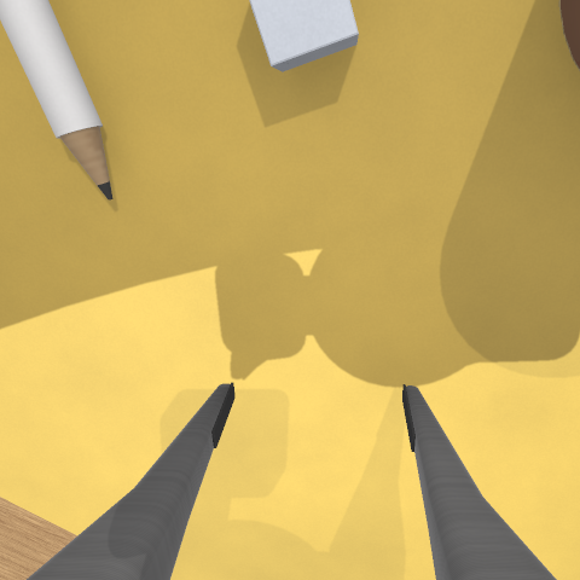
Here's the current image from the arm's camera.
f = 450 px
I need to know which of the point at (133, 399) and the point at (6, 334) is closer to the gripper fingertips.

the point at (133, 399)

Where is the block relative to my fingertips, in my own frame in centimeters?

left: 0.2 cm, up: 10.8 cm and back: 1.2 cm

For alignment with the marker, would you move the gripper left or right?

left

